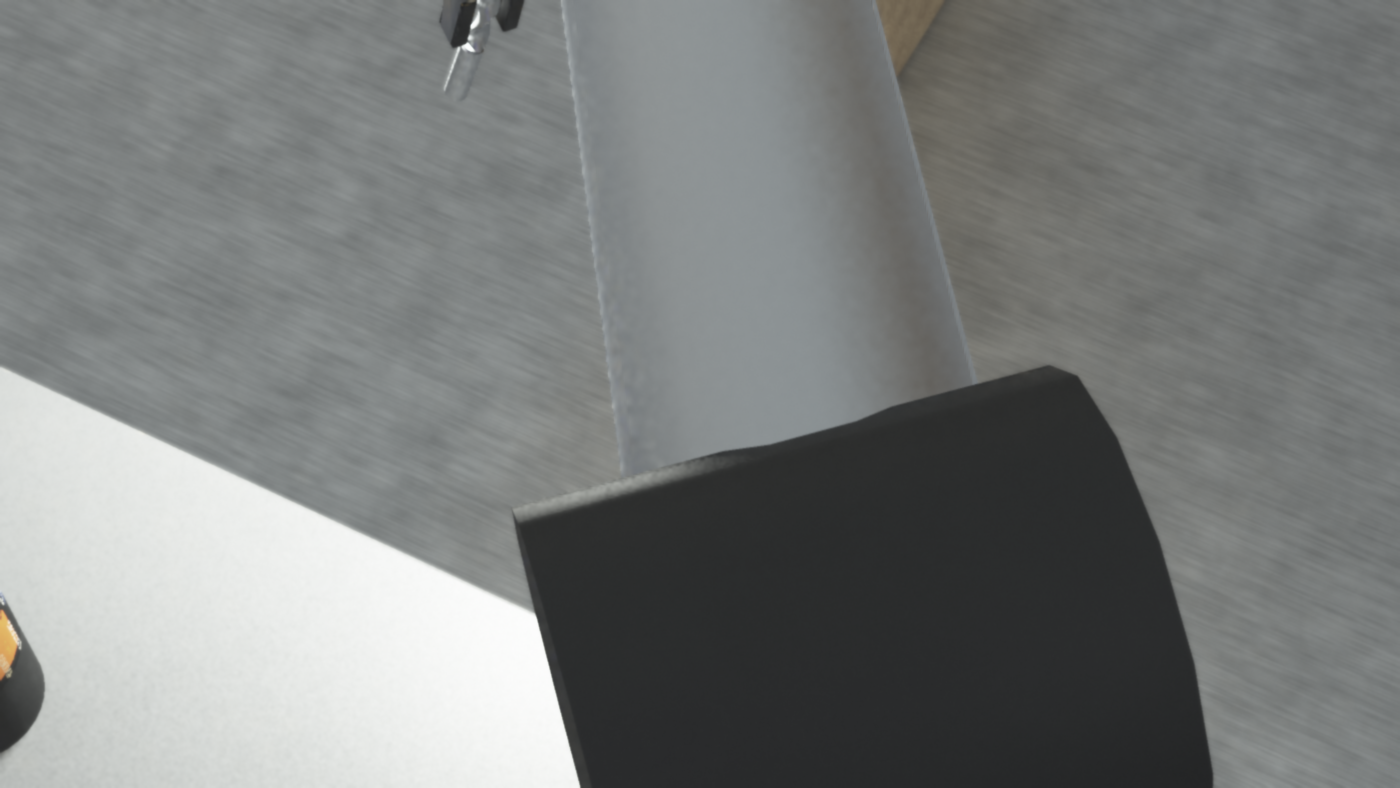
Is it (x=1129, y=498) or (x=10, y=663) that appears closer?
(x=1129, y=498)

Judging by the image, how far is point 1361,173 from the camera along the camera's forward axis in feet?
7.977

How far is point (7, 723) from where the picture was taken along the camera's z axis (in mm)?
1192

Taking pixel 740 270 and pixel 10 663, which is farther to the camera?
pixel 10 663

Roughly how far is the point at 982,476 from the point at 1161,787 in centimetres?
5.3

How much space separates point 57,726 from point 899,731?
83.3 cm

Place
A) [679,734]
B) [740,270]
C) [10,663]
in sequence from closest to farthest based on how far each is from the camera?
[679,734] → [740,270] → [10,663]

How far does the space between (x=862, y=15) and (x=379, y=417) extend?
1807 mm

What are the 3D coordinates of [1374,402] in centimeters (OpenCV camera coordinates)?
(52.5, 0.7, 231.6)

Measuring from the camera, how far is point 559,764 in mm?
1187

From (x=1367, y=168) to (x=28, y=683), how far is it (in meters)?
1.513

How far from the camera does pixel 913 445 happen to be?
0.455 m

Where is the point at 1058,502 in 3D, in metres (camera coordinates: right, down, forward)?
(0.053, 0.016, 0.443)

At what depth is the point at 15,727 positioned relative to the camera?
1199 millimetres

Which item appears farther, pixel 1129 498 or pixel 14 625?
pixel 14 625

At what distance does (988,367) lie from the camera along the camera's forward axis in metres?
2.353

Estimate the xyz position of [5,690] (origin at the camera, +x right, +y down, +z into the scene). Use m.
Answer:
(-0.275, 0.117, 1.177)

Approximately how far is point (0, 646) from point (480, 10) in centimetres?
32.5

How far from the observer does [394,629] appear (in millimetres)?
1224

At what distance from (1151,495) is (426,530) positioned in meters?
0.559

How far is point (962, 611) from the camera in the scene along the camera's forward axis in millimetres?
436

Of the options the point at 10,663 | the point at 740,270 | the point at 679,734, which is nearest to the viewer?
the point at 679,734

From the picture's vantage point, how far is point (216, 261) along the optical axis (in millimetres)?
2450
